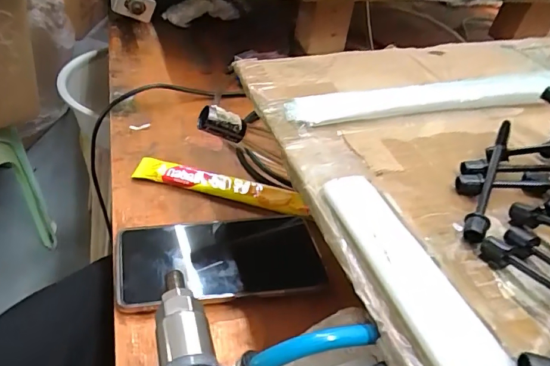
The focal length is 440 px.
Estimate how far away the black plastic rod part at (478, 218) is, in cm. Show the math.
Edges: (510, 121), (465, 241)
True span across the view ~ 6.9 cm
Span in pixels = sqrt((510 - 465)**2 + (241 - 121)**2) = 128 px
Depth = focal length * true span / span in pixels = 440 * 6.9 / 128 = 23.7 cm
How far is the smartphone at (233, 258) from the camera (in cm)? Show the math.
Edges: (114, 277), (318, 251)
True span across the view ~ 16.6 cm
Span in pixels = sqrt((318 - 114)**2 + (277 - 251)**2) = 206 px
Depth = focal length * true span / span in pixels = 440 * 16.6 / 206 = 35.5 cm
